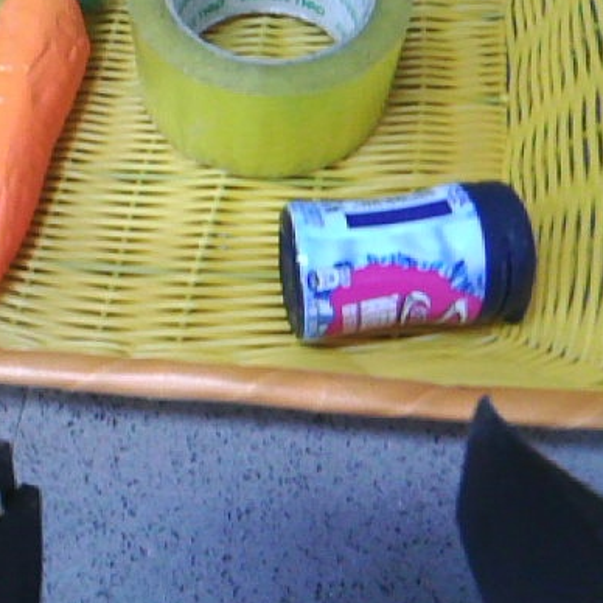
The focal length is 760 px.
**If this photo were cut into a left photo and a right photo, which one, left or right, would the toy carrot mostly be missing from?**
right

**Would turning the camera left swing it toward or away from the toy carrot?**
toward

**Which side border of the image, right or left, has more space between it and the yellow woven basket located at (541,84)?**
left

